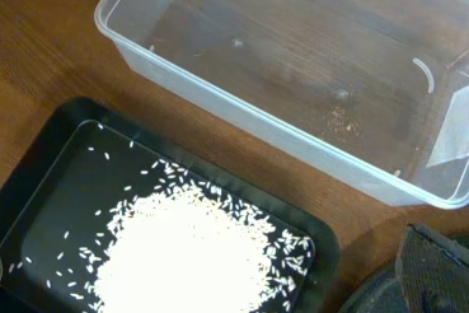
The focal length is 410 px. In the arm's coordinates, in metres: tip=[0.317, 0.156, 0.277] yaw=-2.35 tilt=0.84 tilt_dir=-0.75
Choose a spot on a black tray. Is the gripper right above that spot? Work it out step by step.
Black tray: pixel (66, 183)
Spot straight below the gripper: (209, 264)
Offset right in the image ~ -0.135 m
Offset up in the image ~ 0.068 m
Image right, in the arm's axes = (cos(yaw), sin(yaw)) = (cos(-2.35), sin(-2.35)) = (-0.703, -0.711)
Image up, in the arm's axes = (-sin(yaw), cos(yaw)) = (0.711, -0.703)
Move = offset right * image right + offset up * image up = -0.135 * (-0.703, -0.711) + 0.068 * (0.711, -0.703) = (0.143, 0.048) m
Target = tip + move = (0.317, 0.156) + (0.143, 0.048) = (0.460, 0.204) m
Length of the move = sqrt(0.143**2 + 0.048**2) = 0.151 m
Lined up (within 0.02 m)? 0.151 >= 0.02, so no
